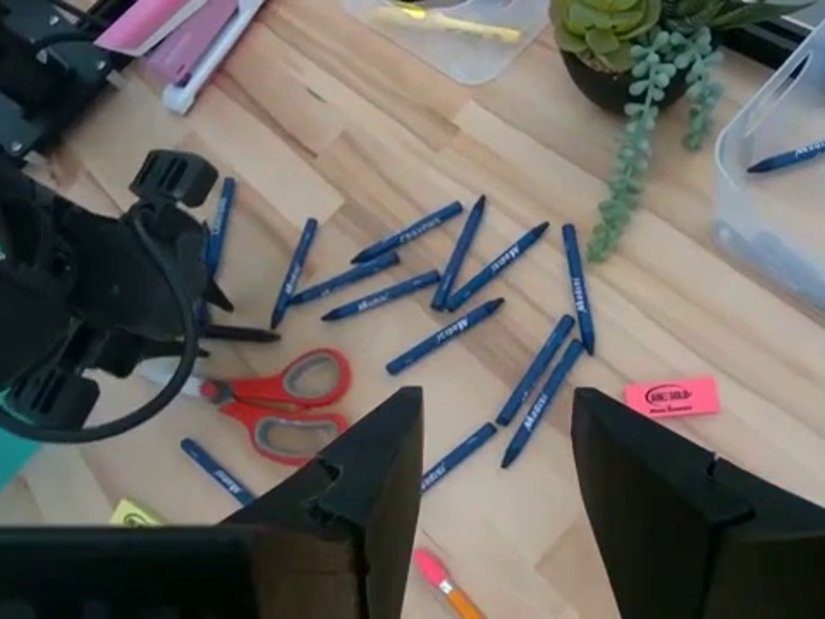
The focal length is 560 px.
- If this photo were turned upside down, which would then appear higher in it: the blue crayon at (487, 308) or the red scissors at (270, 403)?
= the red scissors
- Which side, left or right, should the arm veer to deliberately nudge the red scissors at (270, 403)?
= left
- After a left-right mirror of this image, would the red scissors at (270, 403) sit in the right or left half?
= right
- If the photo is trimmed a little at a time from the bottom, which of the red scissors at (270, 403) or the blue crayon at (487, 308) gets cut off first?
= the red scissors
